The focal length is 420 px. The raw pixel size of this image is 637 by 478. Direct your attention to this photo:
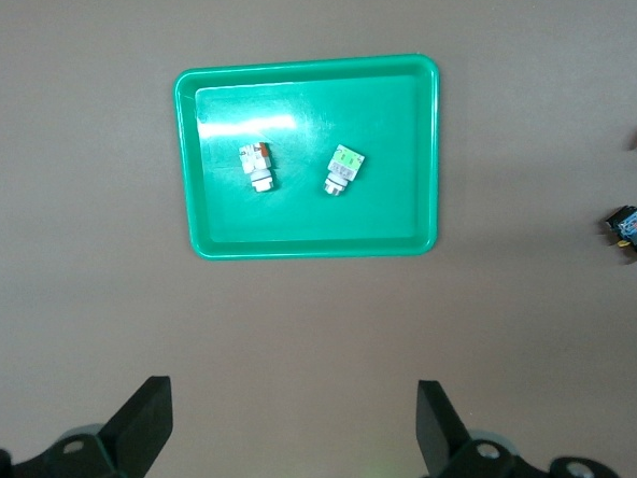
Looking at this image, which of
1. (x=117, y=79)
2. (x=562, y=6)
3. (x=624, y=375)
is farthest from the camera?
(x=624, y=375)

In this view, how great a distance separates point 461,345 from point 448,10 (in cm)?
45.3

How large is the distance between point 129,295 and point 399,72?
0.50m

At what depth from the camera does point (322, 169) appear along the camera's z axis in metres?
0.57

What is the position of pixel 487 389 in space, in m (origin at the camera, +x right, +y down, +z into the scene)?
(0.257, 0.228, 0.624)

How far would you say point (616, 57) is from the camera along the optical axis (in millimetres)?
513

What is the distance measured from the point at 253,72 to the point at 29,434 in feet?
2.33

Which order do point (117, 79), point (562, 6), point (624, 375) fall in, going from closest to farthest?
point (562, 6)
point (117, 79)
point (624, 375)

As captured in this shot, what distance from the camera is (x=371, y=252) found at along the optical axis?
56.8cm

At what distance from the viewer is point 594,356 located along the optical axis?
600 mm

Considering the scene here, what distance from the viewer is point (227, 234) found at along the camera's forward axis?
603mm

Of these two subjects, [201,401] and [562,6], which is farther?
[201,401]

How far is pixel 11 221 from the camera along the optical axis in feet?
2.05

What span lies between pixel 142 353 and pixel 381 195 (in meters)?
0.45

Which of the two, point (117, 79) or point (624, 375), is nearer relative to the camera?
point (117, 79)

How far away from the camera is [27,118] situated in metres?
0.59

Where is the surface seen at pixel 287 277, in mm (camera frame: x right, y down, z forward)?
(-45, 56, 610)

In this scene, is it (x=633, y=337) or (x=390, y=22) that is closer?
(x=390, y=22)

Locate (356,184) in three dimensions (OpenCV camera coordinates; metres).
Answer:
(0.052, -0.074, 0.572)

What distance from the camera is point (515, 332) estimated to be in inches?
23.66

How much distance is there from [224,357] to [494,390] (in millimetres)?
417

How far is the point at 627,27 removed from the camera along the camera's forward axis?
19.87 inches

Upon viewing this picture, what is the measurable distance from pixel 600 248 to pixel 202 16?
0.61m
